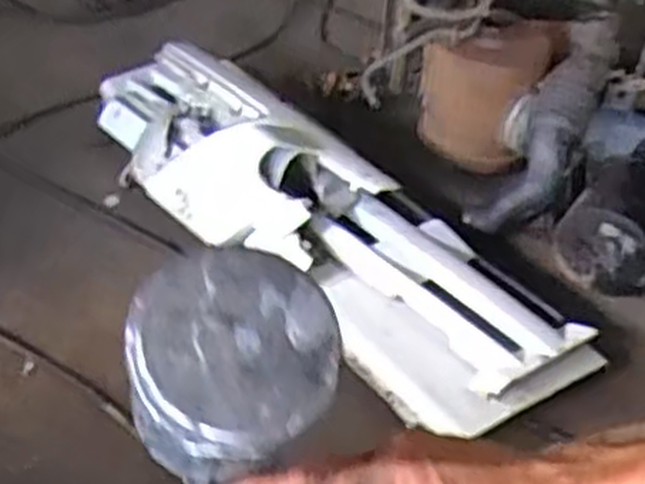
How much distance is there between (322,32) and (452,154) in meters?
0.781

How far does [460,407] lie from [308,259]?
0.376 metres

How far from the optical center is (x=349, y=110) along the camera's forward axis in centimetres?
205.6

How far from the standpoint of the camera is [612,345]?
163.2 centimetres

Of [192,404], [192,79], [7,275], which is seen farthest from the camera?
[192,79]

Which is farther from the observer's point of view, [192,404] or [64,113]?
[64,113]

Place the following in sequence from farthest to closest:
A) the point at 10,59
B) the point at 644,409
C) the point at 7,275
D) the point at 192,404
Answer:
the point at 10,59
the point at 7,275
the point at 644,409
the point at 192,404

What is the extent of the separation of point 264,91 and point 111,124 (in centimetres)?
37.4

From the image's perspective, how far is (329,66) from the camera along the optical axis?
2.286 metres

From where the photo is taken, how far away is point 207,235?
1756mm

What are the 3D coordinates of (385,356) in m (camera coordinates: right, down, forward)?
(0.108, 0.197, 1.575)

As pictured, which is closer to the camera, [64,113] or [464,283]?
[464,283]

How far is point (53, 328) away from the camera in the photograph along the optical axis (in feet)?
5.326

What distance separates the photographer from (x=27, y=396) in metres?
1.574

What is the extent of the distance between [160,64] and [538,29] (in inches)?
32.06

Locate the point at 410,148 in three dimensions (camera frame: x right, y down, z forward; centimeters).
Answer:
(20.0, -21.2, 208.3)

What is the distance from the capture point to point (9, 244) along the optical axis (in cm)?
173.9

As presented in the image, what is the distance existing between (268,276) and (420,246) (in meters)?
1.395

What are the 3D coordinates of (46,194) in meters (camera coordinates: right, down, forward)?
(-0.565, -0.098, 1.852)

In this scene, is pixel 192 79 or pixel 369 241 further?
pixel 192 79

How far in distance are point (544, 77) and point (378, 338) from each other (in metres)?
0.651

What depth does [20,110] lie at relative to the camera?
7.216 ft

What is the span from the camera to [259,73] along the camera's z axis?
232.6cm
